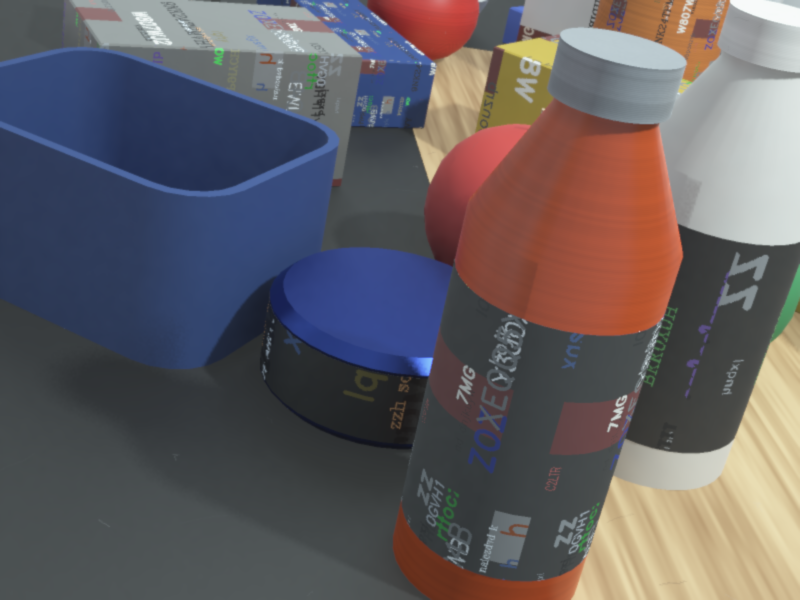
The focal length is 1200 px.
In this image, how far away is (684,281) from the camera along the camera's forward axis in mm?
364

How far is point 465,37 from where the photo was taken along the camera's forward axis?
30.49 inches

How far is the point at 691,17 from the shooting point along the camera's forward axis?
2.196ft

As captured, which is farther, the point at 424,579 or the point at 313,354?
the point at 313,354

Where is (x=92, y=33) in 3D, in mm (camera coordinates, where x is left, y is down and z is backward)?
(130, -113, -506)

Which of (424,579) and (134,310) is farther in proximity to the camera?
(134,310)

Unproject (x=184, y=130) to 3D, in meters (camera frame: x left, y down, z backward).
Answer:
(0.088, -0.069, -0.488)

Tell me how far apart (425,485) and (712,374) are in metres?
0.11

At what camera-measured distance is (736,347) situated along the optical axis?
37.3 centimetres

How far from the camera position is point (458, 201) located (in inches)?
18.17

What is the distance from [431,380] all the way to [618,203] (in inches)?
2.87

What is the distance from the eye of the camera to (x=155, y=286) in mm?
394

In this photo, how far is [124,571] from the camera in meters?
0.32

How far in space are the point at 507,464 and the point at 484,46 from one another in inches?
23.57

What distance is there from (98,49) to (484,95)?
207 millimetres

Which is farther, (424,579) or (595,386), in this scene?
(424,579)

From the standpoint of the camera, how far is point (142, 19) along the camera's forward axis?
0.54 m

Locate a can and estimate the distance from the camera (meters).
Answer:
[355, 341], 0.376 meters
